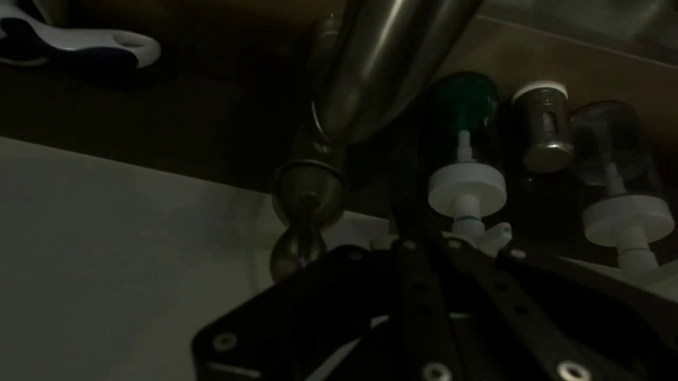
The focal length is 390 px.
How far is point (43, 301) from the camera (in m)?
0.299
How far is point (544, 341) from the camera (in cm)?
7.7
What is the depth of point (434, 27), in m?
0.104
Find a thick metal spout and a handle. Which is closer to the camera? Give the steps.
Thick metal spout: pixel (399, 35), depth ≈ 10.8 cm
Handle: pixel (112, 49), depth ≈ 31.3 cm
Depths: 10.8 < 31.3
Answer: thick metal spout
